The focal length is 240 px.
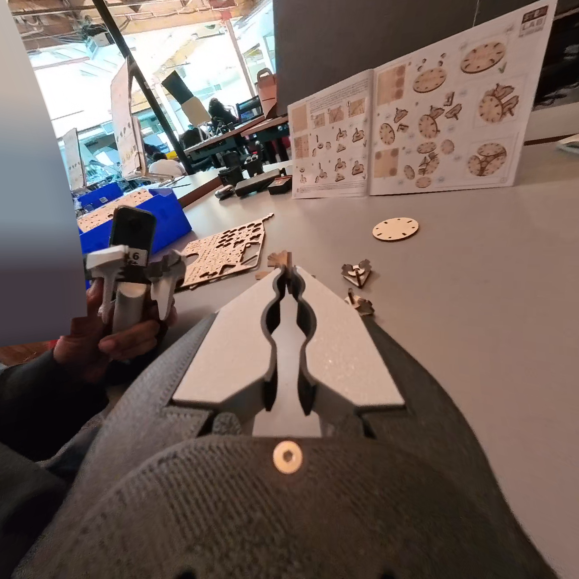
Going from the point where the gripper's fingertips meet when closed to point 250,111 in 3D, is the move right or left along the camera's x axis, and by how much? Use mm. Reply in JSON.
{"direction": "left", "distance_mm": 528}

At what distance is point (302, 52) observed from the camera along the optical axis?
425 mm

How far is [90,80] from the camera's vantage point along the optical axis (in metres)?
4.551

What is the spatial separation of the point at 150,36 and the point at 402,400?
769.4 centimetres

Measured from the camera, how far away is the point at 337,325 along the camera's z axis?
0.089 m

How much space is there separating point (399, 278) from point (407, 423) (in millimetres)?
203

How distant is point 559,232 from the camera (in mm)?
217

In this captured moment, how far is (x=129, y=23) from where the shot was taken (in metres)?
4.761

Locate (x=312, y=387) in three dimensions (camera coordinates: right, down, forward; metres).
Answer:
(0.007, 0.028, 0.070)

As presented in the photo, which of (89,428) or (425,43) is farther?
(425,43)

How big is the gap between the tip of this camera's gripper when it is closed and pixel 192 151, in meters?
3.365

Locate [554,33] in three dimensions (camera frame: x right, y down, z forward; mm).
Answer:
(1145, -1106, 1051)

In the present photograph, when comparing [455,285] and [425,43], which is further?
[425,43]

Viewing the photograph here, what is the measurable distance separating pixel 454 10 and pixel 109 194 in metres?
2.202

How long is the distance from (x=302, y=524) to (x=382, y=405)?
0.108 ft

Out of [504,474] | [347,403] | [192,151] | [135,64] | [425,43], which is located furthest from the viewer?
[192,151]

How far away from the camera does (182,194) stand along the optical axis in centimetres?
87.1

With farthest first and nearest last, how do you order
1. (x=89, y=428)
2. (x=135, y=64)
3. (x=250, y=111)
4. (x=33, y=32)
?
(x=33, y=32), (x=250, y=111), (x=135, y=64), (x=89, y=428)

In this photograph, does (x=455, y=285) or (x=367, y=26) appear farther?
(x=367, y=26)

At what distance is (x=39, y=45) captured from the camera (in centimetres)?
407.8

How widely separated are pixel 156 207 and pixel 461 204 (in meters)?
0.552

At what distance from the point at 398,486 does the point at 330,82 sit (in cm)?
52.7

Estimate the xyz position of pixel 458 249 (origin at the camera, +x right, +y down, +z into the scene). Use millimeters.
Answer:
(169, -40, 244)

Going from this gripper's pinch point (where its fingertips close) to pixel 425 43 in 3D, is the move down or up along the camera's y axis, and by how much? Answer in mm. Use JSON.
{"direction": "up", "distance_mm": 301}

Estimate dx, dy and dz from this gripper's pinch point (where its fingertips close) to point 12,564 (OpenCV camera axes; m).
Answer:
(-0.179, 0.191, 0.004)

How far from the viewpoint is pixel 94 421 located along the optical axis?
0.266m

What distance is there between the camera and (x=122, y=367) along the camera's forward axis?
0.862 ft
